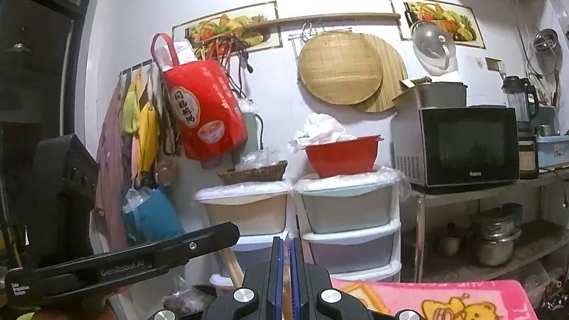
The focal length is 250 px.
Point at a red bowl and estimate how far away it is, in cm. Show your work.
Pixel: (342, 156)
Endpoints: (309, 162), (377, 152)
Span in pixels = √((377 - 309)² + (162 - 152)²) = 69 px
Physical span ≈ 24.1 cm
Depth = focal length · physical span / span in pixels = 250 · 24.1 / 69 = 87.3 cm
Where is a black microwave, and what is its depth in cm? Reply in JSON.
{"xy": [458, 145], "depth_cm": 67.9}
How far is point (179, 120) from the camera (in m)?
0.912
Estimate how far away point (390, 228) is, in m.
0.767
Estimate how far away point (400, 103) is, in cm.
91.8
